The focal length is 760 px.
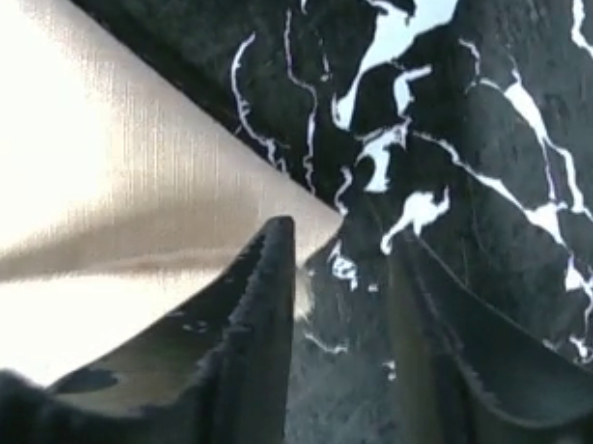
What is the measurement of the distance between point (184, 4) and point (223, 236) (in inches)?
2.35

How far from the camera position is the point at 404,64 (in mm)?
190

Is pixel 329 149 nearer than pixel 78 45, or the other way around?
pixel 78 45

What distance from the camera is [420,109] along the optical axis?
19.4 cm

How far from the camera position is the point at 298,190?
19.5 centimetres

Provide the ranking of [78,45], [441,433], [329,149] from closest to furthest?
[441,433] → [78,45] → [329,149]

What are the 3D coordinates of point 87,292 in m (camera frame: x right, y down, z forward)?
(-0.053, 0.018, 0.199)

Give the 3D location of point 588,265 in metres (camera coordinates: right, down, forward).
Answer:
(0.081, 0.012, 0.207)

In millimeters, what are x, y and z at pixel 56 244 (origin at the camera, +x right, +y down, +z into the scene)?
(-60, 5, 196)

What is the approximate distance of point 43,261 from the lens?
0.649ft

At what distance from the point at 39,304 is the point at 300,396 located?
0.078m

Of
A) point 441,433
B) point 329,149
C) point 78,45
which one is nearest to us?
point 441,433

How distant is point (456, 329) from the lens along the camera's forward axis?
93 millimetres

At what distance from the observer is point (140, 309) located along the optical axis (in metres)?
0.198

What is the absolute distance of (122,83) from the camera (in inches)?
7.18

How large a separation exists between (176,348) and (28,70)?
0.114 meters

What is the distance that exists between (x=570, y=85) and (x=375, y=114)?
51 mm

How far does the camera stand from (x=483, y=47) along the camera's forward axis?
18.7 cm

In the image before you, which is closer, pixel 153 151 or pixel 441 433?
pixel 441 433

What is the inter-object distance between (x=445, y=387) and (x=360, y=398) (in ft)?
0.500

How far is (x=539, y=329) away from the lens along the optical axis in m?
0.214

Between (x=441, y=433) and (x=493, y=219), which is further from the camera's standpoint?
(x=493, y=219)

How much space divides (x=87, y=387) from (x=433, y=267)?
0.190 ft
